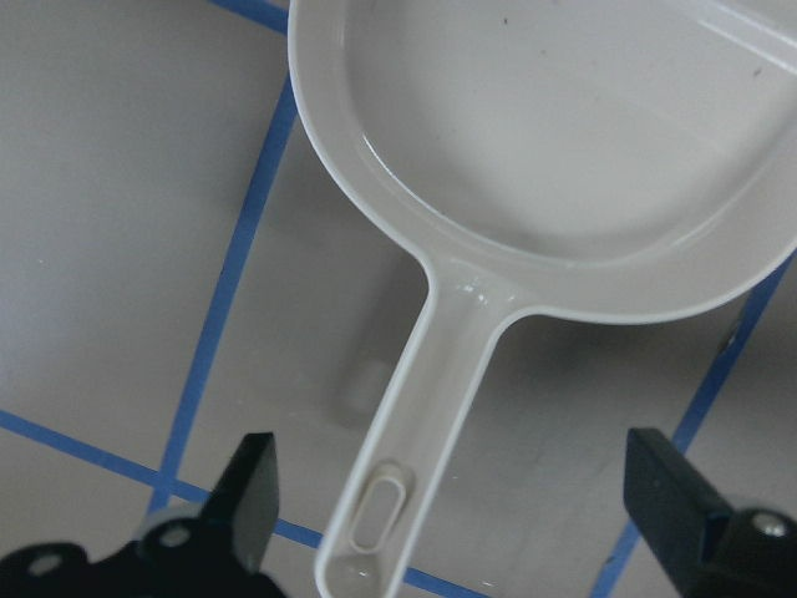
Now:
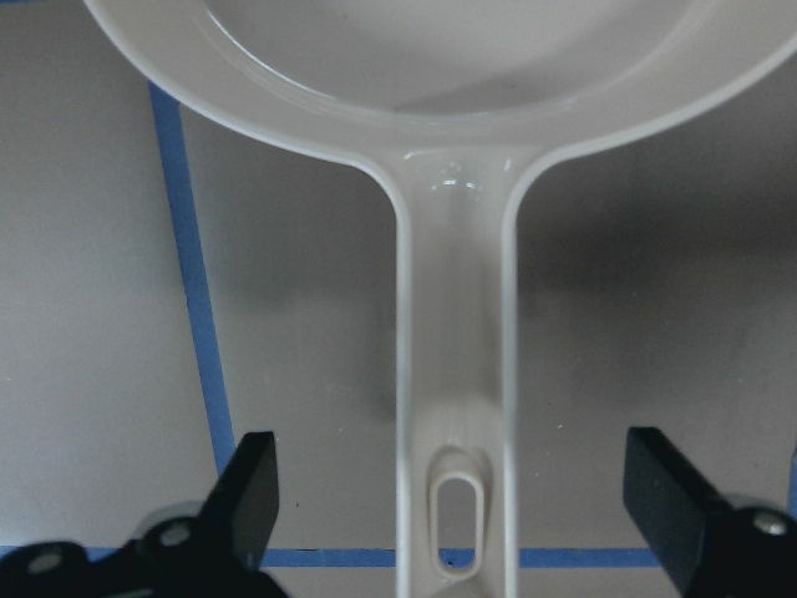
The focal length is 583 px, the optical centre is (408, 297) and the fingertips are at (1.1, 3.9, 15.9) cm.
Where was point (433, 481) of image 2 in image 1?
[374, 478]
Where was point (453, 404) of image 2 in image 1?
[408, 432]
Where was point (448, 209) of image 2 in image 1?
[461, 306]
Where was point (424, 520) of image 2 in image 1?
[355, 501]
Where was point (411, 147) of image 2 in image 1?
[455, 255]
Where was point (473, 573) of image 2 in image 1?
[374, 551]
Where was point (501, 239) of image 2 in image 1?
[486, 343]
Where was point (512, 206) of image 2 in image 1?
[502, 326]
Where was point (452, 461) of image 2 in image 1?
[391, 469]
